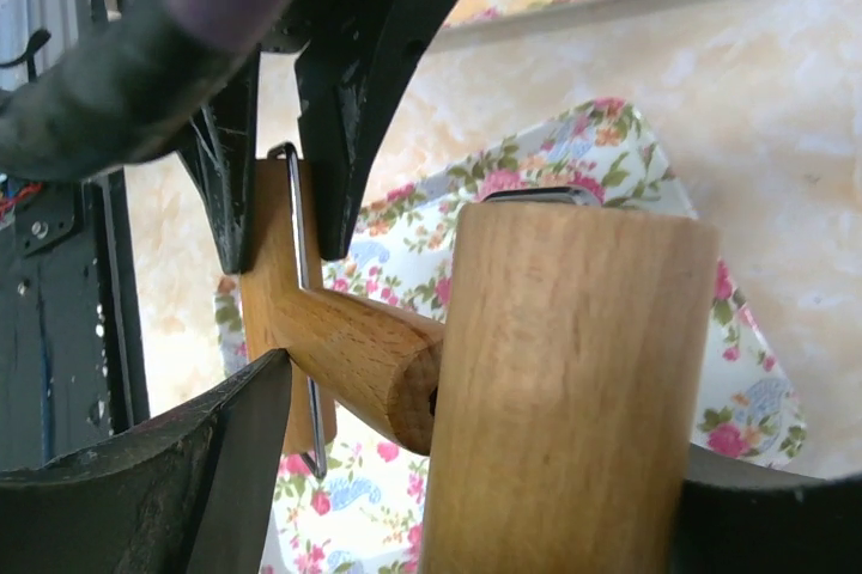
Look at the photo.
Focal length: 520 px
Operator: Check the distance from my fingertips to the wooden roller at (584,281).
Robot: 9 cm.
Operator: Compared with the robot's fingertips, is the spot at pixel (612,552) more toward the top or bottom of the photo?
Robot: Bottom.
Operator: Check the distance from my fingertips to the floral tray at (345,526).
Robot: 20 cm.
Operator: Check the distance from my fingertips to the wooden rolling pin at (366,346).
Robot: 4 cm.
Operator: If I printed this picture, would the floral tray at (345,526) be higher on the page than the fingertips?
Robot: No.
